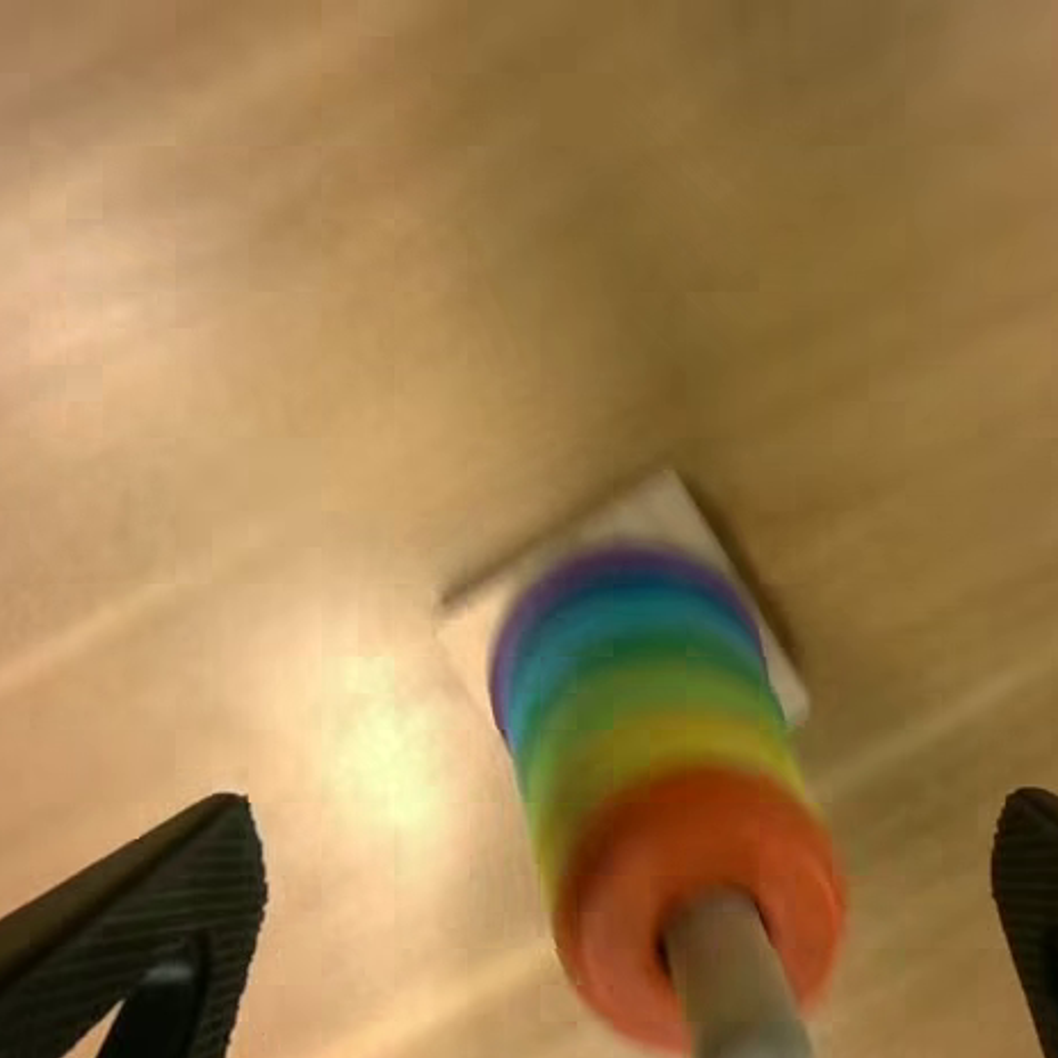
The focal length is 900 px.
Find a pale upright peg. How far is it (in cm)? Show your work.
Position in the image: (728, 967)
Edge pixels: (687, 1017), (788, 983)
Apparent size = √((788 − 687)² + (1017 − 983)²) = 107 px
Actual size ≈ 1.3 cm
Depth = focal length × actual size / apparent size = 900 × 1.3 / 107 = 10.9 cm
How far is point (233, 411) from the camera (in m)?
0.259
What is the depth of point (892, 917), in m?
0.307
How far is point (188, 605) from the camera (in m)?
0.266
